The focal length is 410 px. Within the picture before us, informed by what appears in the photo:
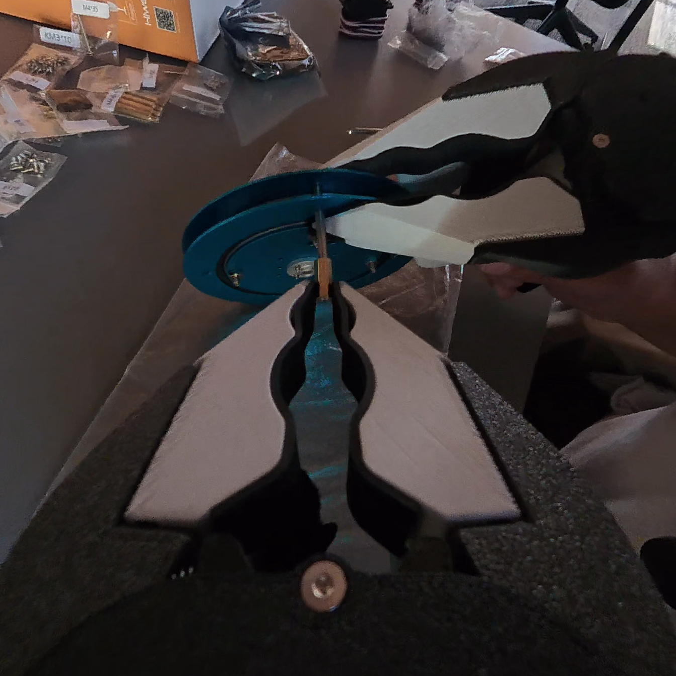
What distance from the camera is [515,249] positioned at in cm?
15.0

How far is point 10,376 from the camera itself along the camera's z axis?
21.4cm

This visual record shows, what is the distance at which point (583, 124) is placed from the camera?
15.6cm

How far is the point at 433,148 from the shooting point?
15.9 centimetres

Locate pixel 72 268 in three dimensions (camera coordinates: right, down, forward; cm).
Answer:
(-16.5, -4.6, 24.7)

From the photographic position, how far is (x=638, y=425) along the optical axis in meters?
0.284

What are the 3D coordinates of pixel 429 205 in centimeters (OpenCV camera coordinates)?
(3.5, -5.2, 15.3)

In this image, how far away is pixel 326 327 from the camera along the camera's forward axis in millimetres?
260

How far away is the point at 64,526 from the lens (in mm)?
62

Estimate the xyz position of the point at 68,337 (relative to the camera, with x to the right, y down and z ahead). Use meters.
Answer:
(-0.154, -0.002, 0.228)

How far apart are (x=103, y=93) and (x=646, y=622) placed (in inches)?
16.37

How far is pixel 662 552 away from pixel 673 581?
0.012 m

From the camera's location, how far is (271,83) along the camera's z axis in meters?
0.361

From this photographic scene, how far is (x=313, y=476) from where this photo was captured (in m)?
0.220

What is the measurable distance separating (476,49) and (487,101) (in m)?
0.374
